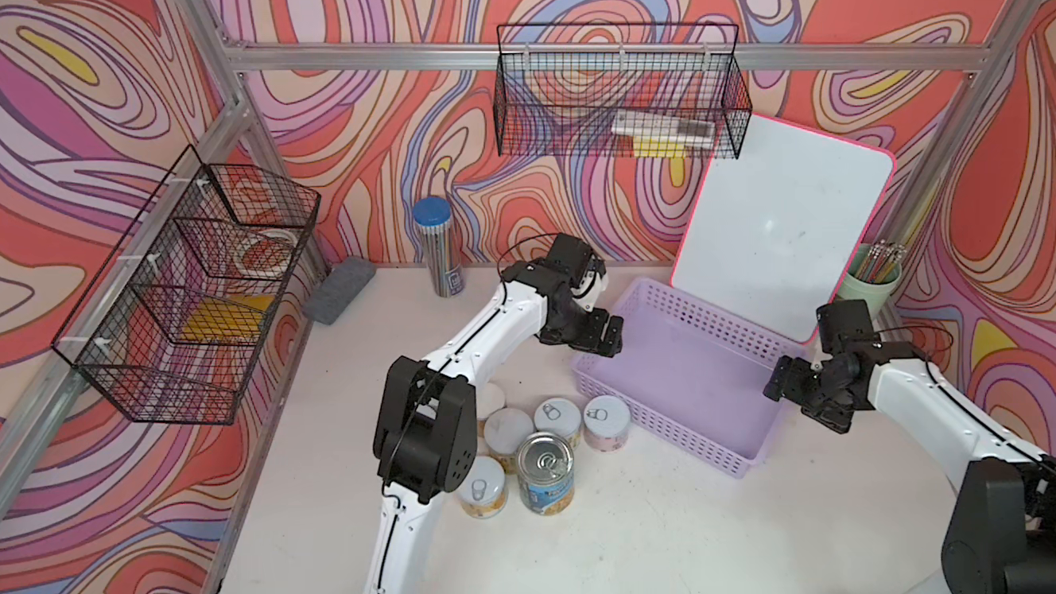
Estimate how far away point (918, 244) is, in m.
1.13
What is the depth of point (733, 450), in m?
0.87
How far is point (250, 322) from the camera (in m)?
0.73
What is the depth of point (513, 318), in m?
0.67
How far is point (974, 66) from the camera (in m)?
0.91
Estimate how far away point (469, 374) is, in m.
0.59
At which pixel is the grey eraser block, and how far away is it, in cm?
(335, 294), 115.0 cm
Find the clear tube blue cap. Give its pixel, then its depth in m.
(433, 219), 1.030 m
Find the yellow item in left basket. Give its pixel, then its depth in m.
(225, 317), 0.726 m
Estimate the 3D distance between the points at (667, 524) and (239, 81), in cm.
95.9
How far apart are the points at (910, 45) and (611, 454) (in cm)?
80.0
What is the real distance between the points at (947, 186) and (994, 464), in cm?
75.6
